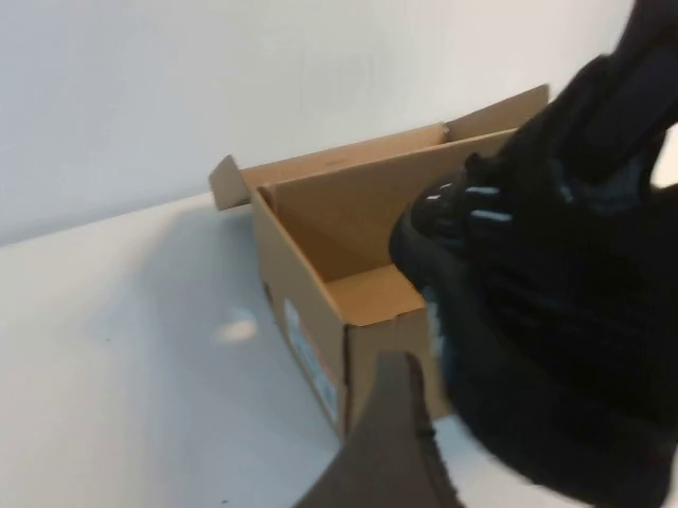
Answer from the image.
Operator: Does the gap between the lens and pixel [195, 270] exceed 100 cm?
Robot: No
Operator: Please report the distance between the lens and pixel [146, 375]. No need to be exact.
Robot: Roughly 56 cm
Operator: Which one is farther, camera-wise: pixel [674, 158] or pixel [492, 240]?
Robot: Pixel [674, 158]
